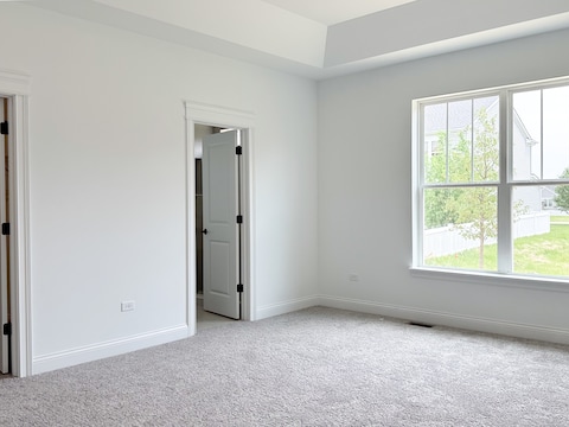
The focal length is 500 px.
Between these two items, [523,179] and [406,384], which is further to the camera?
[523,179]

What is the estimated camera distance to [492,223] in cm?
492

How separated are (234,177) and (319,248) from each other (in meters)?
1.49

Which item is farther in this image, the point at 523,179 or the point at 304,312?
the point at 304,312

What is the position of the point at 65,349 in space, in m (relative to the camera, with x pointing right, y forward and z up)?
(-1.71, 3.93, -1.06)

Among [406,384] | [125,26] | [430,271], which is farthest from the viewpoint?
[430,271]

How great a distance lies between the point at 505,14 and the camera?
13.8 feet

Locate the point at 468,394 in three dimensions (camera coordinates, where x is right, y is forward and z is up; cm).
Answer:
(122, 329, -119)

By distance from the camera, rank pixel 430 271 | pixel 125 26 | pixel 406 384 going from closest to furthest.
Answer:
pixel 406 384, pixel 125 26, pixel 430 271

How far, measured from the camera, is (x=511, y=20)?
13.8 feet

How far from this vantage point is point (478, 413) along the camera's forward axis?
299 centimetres

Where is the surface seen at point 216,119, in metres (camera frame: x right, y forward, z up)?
(-0.68, 4.97, 0.94)

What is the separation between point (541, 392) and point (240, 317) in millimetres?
3074

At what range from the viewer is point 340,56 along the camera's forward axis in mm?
5338

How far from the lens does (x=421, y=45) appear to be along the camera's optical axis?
15.6 feet

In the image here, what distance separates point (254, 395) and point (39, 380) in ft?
5.27

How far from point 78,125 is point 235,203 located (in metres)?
1.92

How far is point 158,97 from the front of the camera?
452 cm

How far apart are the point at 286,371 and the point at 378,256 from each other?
7.50 feet

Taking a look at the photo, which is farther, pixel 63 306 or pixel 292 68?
pixel 292 68

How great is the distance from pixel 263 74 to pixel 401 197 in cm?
203

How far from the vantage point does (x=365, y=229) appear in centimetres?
575

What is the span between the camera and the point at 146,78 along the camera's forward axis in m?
4.43
